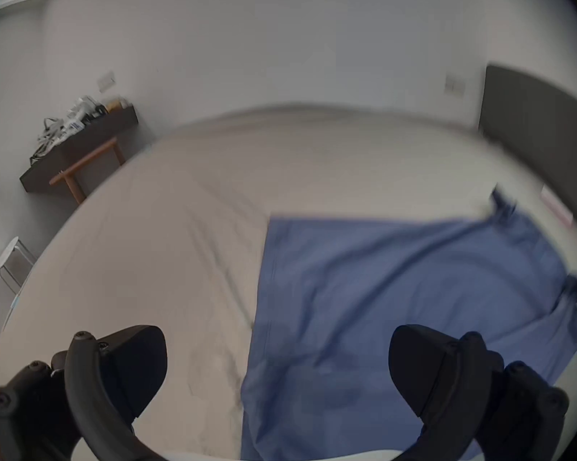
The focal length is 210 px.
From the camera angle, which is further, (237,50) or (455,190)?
(237,50)

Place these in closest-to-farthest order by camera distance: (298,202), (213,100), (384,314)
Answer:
(384,314), (298,202), (213,100)

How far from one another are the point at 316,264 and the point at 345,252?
0.044 meters

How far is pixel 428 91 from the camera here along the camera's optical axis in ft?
1.868

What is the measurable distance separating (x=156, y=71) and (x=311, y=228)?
1292mm

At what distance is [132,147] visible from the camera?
1.114 m

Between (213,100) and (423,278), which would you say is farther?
(213,100)

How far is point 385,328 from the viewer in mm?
200

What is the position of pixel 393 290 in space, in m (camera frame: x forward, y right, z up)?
(0.226, 0.129, -0.074)

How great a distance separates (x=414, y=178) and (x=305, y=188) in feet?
0.748

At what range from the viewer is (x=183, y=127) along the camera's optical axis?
1056mm

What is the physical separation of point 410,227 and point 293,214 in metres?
0.219

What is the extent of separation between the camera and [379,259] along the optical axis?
0.257 metres

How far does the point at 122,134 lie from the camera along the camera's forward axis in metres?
1.025

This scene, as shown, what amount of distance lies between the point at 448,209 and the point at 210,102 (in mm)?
1209

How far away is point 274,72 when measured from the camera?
0.859 metres

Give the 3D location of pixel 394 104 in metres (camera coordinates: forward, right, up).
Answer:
(0.625, 0.414, 0.479)

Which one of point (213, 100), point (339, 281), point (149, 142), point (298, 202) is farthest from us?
point (149, 142)

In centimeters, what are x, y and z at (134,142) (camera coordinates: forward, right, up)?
(108.5, -107.7, 62.3)

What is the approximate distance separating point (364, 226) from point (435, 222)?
0.110 meters

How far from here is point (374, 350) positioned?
0.187 meters

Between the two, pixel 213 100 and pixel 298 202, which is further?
pixel 213 100

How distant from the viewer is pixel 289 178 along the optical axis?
0.502 metres
